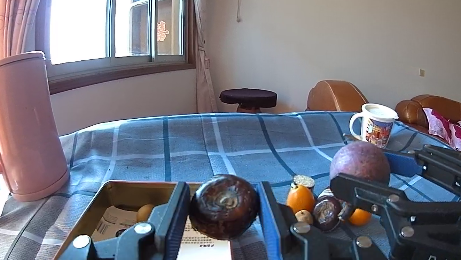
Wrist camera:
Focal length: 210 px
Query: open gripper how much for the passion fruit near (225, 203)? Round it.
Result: 3 cm.
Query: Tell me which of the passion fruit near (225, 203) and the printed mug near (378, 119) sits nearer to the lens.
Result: The passion fruit.
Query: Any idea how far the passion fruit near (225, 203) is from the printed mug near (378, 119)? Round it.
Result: 45 cm.
